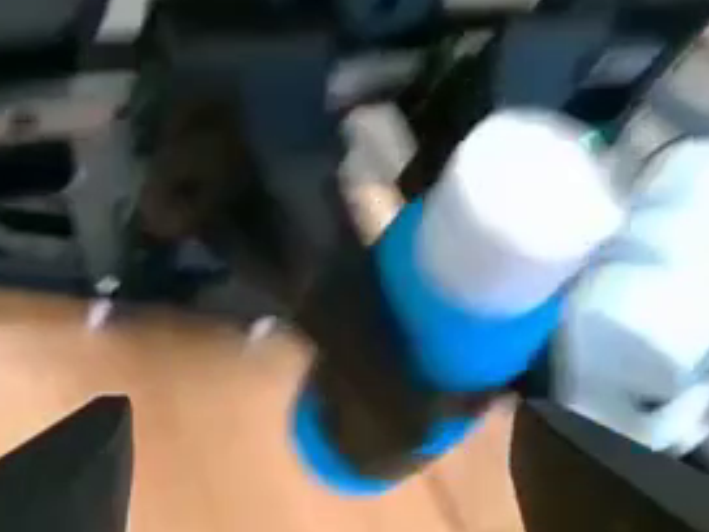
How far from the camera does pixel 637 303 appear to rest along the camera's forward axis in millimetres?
543

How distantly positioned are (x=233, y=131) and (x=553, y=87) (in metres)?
0.071

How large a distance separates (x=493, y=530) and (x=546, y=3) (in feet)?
1.152

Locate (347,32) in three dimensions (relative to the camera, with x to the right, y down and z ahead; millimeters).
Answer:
(-2, -48, 176)

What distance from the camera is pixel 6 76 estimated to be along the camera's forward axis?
0.147 metres

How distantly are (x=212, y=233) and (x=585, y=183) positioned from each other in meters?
0.080

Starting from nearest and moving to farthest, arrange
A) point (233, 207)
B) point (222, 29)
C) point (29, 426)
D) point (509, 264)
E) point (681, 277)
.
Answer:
1. point (509, 264)
2. point (222, 29)
3. point (233, 207)
4. point (29, 426)
5. point (681, 277)

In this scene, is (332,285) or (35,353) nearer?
(332,285)

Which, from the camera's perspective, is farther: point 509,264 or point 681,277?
point 681,277

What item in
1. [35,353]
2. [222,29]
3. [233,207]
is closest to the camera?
[222,29]

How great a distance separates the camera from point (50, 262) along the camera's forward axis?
45.5 centimetres

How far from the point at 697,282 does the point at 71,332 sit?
0.375m

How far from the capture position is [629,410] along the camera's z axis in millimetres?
604

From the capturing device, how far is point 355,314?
154 millimetres

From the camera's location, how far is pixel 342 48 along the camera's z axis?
18.0 centimetres

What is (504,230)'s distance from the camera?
13.1 centimetres

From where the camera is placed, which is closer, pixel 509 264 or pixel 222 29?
pixel 509 264

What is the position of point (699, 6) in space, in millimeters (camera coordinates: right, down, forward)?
(78, -59, 205)

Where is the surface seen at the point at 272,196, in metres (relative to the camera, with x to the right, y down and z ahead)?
(-0.016, -0.013, 0.158)

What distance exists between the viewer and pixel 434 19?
186mm

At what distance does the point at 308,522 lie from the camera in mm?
423

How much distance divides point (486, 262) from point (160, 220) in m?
0.076

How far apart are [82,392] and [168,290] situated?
0.308 ft
